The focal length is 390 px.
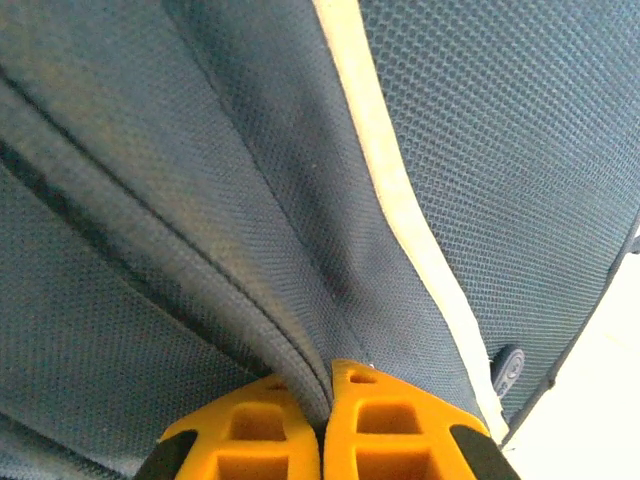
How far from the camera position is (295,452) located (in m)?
0.06

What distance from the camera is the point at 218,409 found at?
70 mm

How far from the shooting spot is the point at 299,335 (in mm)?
72

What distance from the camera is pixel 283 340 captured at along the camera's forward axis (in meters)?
0.07

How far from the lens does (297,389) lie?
71 millimetres

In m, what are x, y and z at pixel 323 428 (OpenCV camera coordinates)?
(0.001, 0.031, 0.064)

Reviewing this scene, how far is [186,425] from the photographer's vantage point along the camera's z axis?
0.07 metres

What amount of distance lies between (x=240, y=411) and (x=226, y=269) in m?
0.03

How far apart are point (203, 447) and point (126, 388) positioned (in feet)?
0.12

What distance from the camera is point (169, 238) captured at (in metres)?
0.06

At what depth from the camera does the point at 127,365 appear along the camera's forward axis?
81mm

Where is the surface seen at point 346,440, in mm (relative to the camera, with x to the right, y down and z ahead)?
(5, 31, 60)

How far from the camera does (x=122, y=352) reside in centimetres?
8.0

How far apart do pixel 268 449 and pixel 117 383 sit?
43 millimetres

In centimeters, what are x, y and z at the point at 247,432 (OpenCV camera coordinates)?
(-1.3, 3.6, 7.2)

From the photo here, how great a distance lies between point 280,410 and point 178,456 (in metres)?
0.02
